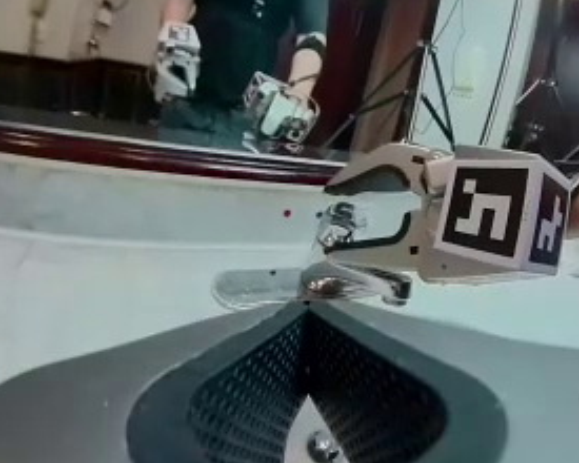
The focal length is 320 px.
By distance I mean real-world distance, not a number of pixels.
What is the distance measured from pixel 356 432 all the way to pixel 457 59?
115.1cm

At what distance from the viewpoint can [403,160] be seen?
0.848 feet

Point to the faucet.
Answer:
(304, 287)

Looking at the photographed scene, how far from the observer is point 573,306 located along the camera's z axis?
454mm

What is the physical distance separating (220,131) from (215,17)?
14.61 inches

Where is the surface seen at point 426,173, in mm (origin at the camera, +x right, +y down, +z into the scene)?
(99, -39, 215)

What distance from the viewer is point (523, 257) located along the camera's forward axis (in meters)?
0.149

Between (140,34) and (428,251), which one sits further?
(140,34)

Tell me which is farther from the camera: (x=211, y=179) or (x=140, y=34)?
(x=140, y=34)

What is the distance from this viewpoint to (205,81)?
0.903 m

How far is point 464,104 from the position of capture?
909 millimetres

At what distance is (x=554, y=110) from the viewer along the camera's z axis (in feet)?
2.240

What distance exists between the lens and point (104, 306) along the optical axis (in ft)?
0.981

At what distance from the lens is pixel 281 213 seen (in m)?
0.449

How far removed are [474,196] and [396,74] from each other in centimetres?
78.3

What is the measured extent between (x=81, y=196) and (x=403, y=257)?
0.351m

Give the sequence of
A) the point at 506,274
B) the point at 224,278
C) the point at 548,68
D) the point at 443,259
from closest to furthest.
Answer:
1. the point at 506,274
2. the point at 443,259
3. the point at 224,278
4. the point at 548,68

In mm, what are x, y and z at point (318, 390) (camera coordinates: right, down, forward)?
(10, 56, 112)
